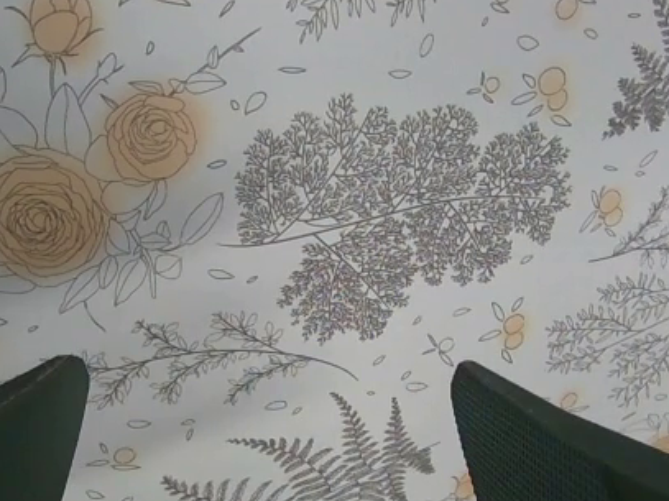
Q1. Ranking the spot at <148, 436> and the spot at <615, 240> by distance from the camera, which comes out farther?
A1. the spot at <615, 240>

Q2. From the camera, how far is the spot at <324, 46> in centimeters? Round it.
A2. 20 centimeters

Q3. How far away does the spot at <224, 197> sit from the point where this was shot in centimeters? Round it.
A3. 21 centimeters

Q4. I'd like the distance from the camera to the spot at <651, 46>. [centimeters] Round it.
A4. 25 centimeters

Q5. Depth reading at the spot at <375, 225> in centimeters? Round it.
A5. 23 centimeters

